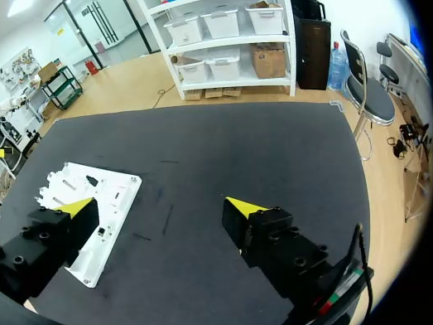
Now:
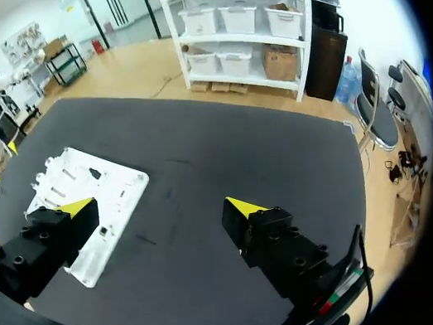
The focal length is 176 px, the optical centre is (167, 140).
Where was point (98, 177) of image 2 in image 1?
[95, 184]
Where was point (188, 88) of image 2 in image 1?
[182, 98]
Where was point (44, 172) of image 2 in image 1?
[46, 186]
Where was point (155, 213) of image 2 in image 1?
[149, 211]
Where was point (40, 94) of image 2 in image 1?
[39, 119]
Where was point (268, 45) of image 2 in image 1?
[254, 44]
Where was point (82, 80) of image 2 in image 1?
[79, 101]
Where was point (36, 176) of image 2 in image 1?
[39, 190]
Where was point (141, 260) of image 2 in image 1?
[139, 258]
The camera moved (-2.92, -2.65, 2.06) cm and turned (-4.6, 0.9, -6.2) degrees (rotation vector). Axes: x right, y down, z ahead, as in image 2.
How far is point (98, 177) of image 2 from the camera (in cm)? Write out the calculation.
Same point in image 1: (95, 184)
Lens distortion: too large to triangulate
Depth ≈ 36.3 cm
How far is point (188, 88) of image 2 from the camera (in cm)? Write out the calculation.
Same point in image 1: (182, 98)
Lens distortion: small
With the camera's turn undone = (182, 98) rotated by (4.6, -0.9, 6.2) degrees = (185, 85)
Shift in x = 185 - 188 = -3 px, too small to triangulate
Depth ≈ 164.0 cm
